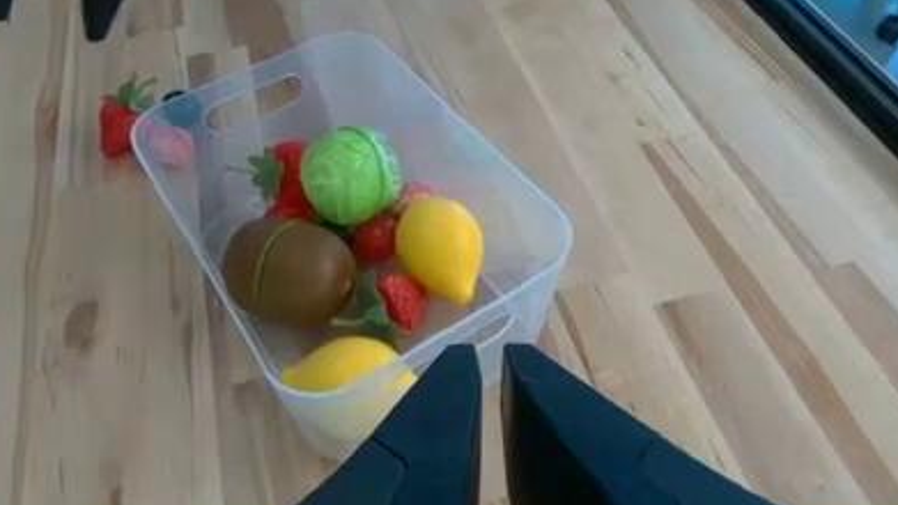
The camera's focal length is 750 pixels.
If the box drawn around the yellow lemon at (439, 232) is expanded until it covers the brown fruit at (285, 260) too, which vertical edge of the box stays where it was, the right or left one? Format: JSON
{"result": "right"}
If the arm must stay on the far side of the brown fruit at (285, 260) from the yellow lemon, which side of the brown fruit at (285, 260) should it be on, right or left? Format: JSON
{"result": "left"}
